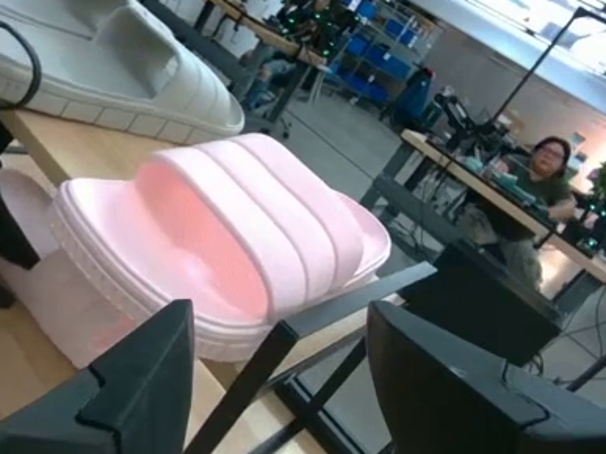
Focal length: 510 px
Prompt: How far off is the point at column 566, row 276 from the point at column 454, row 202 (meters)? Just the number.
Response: 0.70

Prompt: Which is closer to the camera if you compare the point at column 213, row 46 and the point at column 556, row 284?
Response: point at column 556, row 284

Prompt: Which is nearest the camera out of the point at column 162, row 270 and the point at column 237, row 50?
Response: point at column 162, row 270

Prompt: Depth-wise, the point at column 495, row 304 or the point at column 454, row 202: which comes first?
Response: point at column 495, row 304

